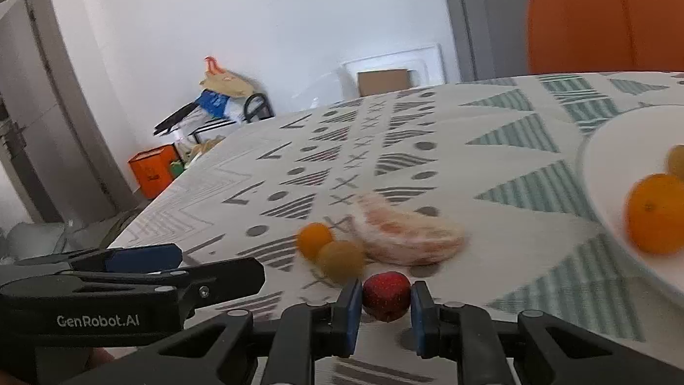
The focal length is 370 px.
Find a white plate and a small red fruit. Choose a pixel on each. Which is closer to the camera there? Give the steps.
White plate: at (627, 150), depth ≈ 20.4 cm
Small red fruit: at (385, 291), depth ≈ 12.4 cm
Depths: 12.4 < 20.4
Answer: small red fruit
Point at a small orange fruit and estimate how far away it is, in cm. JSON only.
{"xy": [660, 205], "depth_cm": 14.0}
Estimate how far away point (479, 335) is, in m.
0.08
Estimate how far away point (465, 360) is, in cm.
6.9
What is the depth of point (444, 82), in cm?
158.6
